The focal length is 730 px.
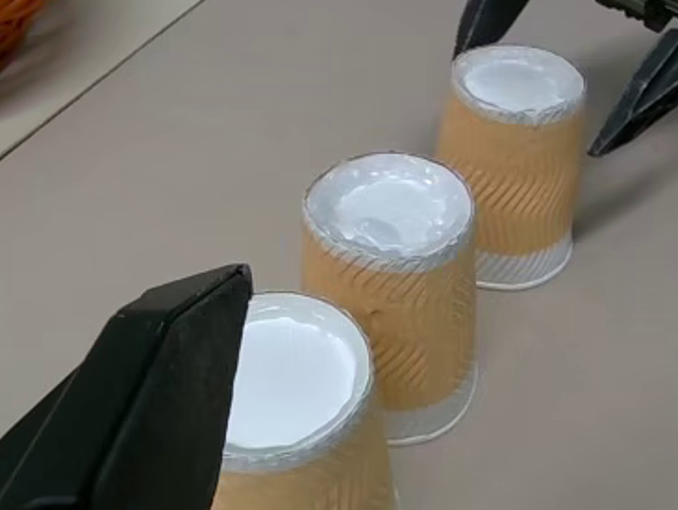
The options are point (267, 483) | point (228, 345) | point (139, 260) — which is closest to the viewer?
point (228, 345)

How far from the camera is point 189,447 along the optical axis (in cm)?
8.1

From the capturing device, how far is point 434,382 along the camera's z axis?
256 mm

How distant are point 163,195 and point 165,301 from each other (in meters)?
0.293

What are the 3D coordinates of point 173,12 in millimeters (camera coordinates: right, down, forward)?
(-109, -161, 498)

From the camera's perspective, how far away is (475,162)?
29.7cm

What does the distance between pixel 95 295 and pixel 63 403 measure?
10.51 inches

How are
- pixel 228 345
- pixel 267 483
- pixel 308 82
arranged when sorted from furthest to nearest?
pixel 308 82
pixel 267 483
pixel 228 345

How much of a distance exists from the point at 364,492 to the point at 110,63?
0.340 meters

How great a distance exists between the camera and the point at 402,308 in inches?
9.09

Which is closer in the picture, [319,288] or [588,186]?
[319,288]

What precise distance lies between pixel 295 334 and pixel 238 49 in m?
0.305

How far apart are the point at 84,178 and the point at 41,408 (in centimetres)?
32.9

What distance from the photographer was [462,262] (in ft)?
0.770

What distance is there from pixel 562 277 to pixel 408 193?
0.371ft

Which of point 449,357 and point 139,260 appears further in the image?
point 139,260

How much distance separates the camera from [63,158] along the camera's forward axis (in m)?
0.392

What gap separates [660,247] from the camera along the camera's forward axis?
0.328 meters

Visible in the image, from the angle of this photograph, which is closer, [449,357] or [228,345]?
[228,345]

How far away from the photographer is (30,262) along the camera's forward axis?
0.341m

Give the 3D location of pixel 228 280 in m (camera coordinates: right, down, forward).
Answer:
(-0.014, 0.003, 0.098)

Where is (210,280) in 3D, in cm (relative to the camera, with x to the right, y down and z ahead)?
(-1.6, 0.3, 9.4)

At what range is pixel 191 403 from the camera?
0.082 meters
